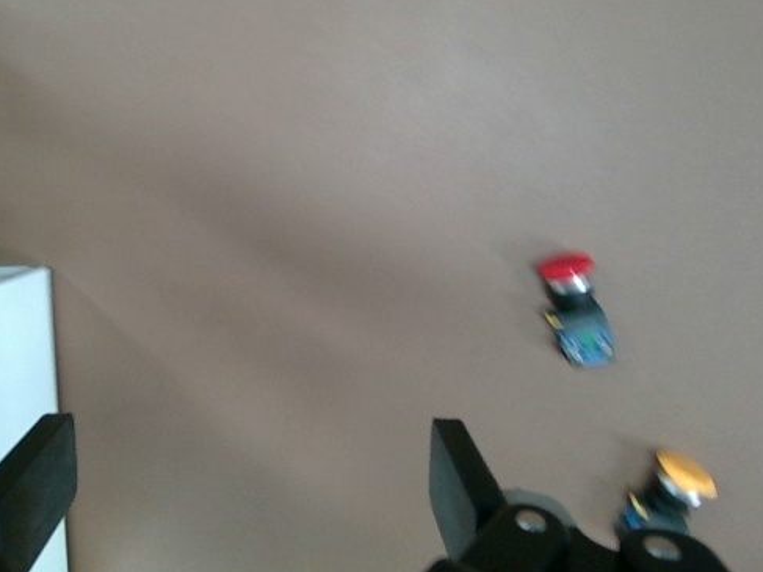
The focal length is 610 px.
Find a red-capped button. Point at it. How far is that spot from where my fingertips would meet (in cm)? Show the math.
Where the fingertips would meet: pixel (258, 433), depth ≈ 16.4 cm
Red-capped button: pixel (564, 268), depth ≈ 44.1 cm
Forward = object depth - fingertip depth = 44.1 - 16.4 = 27.7 cm
Right of the fingertips ≈ 20.5 cm
Down from the fingertips ≈ -1.9 cm
Straight-line distance = sqrt(forward^2 + right^2 + down^2) = sqrt(27.7^2 + 20.5^2 + (-1.9)^2) = 34.5 cm
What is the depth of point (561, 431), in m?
0.481
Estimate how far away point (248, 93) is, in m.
0.487
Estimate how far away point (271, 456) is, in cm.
52.1
